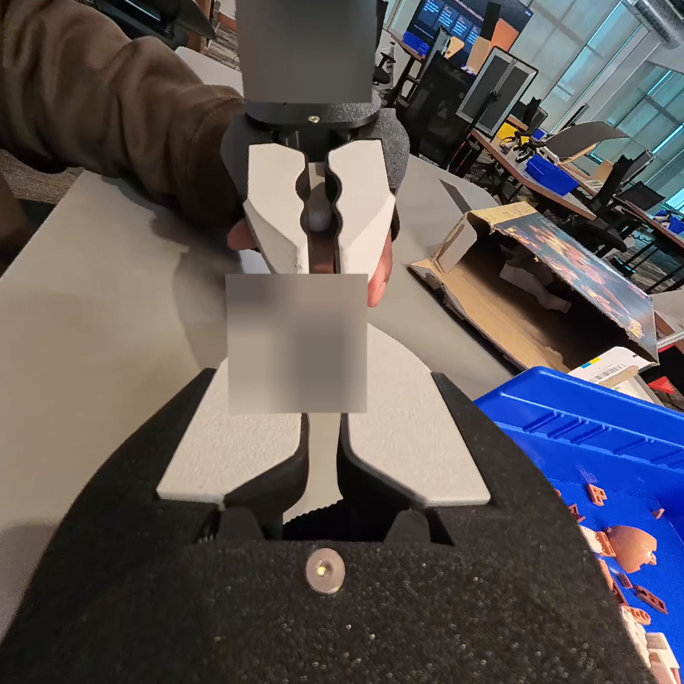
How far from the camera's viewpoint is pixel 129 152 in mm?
258

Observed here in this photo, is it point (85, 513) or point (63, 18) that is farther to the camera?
point (63, 18)

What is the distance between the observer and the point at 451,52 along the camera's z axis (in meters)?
3.66

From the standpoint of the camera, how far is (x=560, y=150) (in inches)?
97.77

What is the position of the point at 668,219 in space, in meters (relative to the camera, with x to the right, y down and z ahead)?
(3.417, -1.299, 3.695)

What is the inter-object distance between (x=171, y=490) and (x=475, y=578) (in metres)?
0.05

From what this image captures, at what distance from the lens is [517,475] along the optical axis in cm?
7.1

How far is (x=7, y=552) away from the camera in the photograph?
0.13 metres

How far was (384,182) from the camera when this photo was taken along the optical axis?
149mm

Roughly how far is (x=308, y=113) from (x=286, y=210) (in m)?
0.07

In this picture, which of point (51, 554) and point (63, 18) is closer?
point (51, 554)

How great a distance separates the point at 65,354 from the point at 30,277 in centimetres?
6.4

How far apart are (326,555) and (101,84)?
1.129 feet

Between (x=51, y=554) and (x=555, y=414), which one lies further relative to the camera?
(x=555, y=414)

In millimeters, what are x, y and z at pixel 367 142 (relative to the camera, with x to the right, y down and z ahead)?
(12, -99, 165)

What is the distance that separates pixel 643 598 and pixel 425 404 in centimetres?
30.7

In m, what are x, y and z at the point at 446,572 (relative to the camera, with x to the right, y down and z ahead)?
(0.015, 0.034, 0.052)

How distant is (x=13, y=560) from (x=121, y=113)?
0.29m

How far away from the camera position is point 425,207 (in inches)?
23.74

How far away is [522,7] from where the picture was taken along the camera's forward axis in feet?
15.29

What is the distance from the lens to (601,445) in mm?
260
